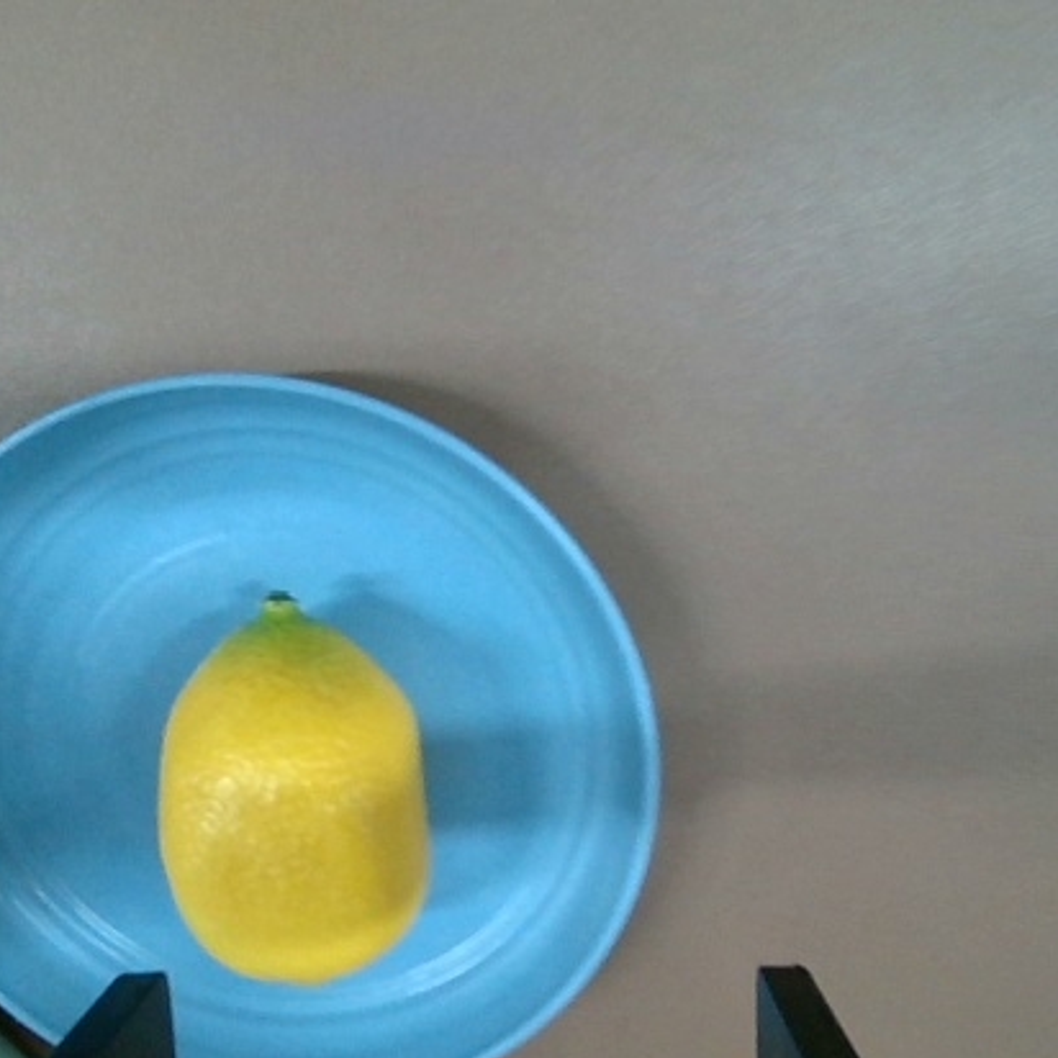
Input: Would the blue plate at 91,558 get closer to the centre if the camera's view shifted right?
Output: no
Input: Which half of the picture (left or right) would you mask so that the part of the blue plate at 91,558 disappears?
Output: left
